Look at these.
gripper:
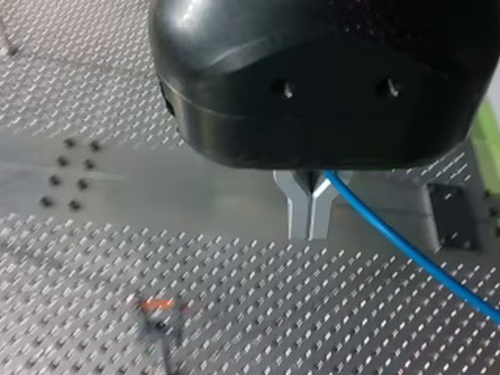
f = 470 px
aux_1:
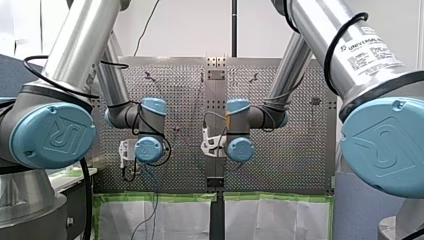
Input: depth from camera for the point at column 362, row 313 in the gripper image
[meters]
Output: 0.484 meters
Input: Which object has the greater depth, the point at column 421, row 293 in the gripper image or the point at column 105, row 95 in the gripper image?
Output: the point at column 105, row 95 in the gripper image
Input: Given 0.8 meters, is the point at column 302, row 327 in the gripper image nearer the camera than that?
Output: yes
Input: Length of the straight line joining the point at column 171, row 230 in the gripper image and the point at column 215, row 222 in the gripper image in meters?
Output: 0.049 meters
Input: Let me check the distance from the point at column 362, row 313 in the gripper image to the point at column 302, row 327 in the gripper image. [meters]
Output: 0.066 meters
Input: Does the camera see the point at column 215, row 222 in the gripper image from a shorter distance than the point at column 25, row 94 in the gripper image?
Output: yes
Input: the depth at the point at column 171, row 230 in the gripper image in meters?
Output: 0.523 meters
